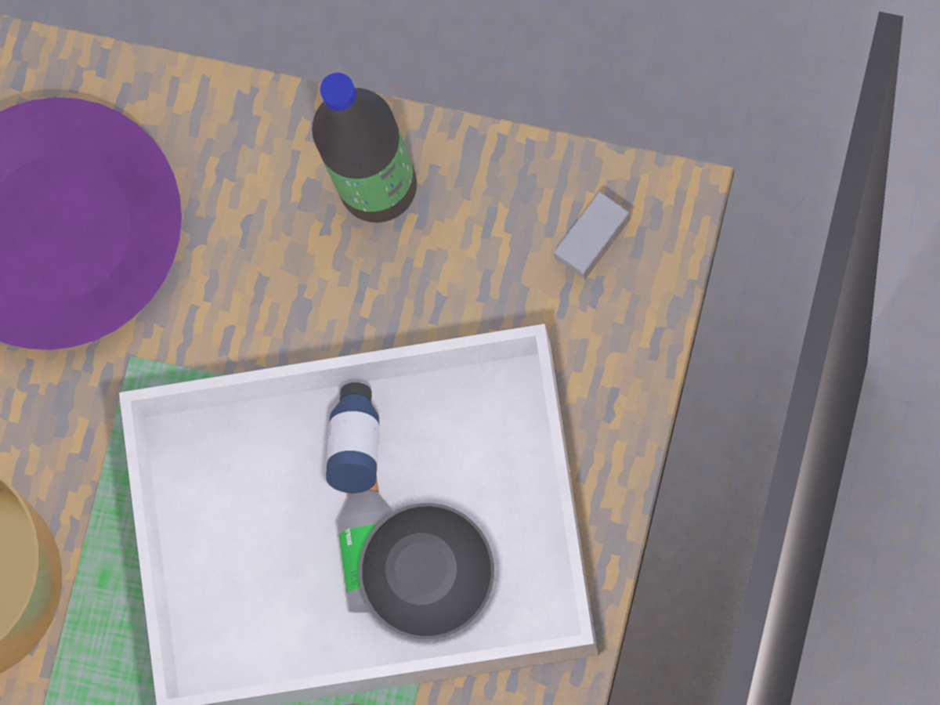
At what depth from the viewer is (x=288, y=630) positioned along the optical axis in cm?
311.0

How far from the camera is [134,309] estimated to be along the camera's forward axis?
3178 millimetres

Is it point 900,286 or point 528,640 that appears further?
point 900,286

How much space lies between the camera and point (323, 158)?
3.040 m

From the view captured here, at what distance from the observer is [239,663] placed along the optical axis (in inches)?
122.33

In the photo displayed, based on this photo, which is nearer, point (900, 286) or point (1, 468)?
point (1, 468)

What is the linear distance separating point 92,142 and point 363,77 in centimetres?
81.6

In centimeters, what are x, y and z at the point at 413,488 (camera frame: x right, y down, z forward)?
(-5.2, 12.7, 313.0)

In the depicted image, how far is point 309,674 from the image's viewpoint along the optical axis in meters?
3.099

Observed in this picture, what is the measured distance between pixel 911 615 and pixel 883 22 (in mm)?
1263

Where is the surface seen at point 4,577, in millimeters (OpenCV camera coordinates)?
(-439, 212, 3148)

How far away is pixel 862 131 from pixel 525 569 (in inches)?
25.13

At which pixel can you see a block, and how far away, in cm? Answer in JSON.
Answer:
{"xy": [591, 236], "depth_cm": 315.0}

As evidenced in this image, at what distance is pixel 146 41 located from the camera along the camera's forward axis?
4.040 metres

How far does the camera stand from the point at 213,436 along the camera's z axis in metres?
3.159

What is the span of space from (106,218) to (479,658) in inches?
22.77

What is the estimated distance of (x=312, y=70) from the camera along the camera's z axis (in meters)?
4.012

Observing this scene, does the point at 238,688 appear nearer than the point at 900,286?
Yes
